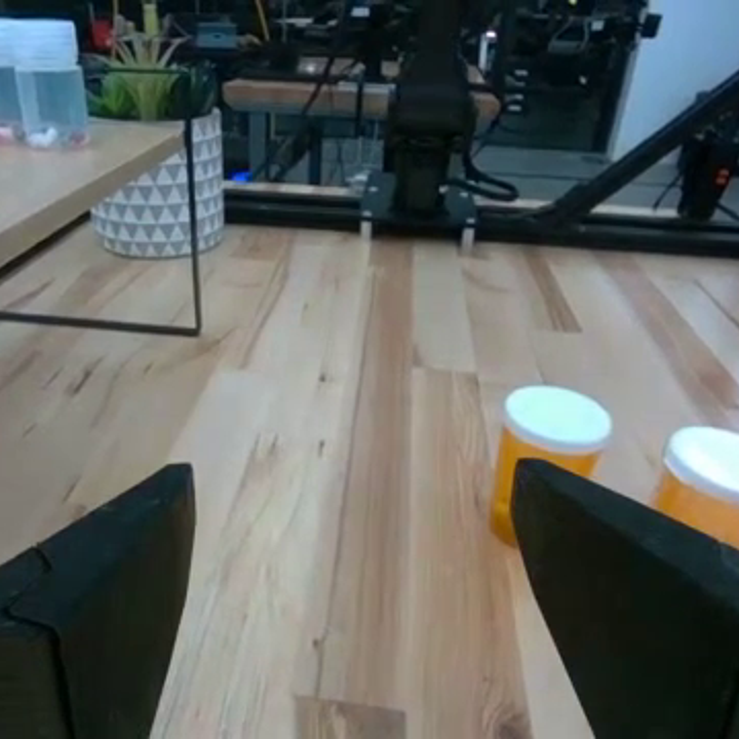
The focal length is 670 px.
Sweeping your eyes across this photo in one direction, from which side, right or left, should you start so that the white bottle at pixel (50, 74) is seen before the white cap at pixel (717, 460)?
Left
If the white cap at pixel (717, 460) got shoved away from the white bottle at pixel (50, 74), would it move to the right from the camera's view?
Yes
Which has less clearance from the photo's top edge, the white bottle at pixel (50, 74) or the white cap at pixel (717, 460)?
The white bottle
